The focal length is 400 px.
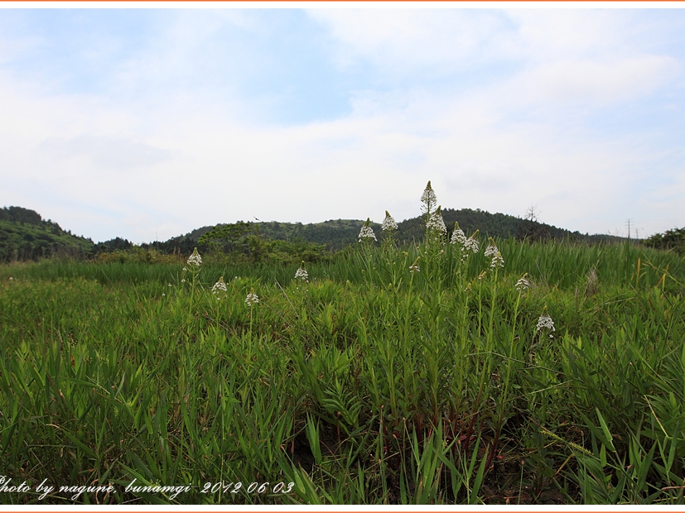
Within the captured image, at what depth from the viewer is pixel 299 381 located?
2.25m

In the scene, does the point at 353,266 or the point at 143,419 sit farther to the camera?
the point at 353,266

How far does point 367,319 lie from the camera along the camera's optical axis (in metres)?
2.96

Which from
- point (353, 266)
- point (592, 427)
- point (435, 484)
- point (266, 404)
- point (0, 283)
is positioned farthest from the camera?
point (0, 283)

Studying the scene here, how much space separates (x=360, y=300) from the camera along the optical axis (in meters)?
3.51

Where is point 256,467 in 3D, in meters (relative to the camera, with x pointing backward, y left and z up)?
(-1.61, 0.34, -0.85)

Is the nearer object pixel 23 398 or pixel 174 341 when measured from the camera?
pixel 23 398

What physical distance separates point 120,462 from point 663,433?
7.59ft

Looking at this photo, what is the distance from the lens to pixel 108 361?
7.61ft

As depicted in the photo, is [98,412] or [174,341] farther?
[174,341]

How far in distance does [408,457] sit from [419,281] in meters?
1.13

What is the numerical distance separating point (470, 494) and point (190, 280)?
6.25 m

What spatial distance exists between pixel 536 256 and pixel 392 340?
5.40 metres

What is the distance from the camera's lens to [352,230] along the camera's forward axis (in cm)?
2537

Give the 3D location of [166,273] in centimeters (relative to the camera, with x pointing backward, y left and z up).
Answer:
(-847, 369, -36)

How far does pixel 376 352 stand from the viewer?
7.38 ft

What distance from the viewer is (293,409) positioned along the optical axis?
2.06 m

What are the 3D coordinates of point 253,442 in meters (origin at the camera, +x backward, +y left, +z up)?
(-1.62, 0.36, -0.75)

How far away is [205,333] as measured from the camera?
3.27 m

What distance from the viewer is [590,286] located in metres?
4.72

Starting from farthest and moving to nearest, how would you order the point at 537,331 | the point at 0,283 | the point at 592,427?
the point at 0,283 > the point at 537,331 > the point at 592,427

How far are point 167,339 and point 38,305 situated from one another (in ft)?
11.4

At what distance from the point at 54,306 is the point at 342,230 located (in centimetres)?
2372
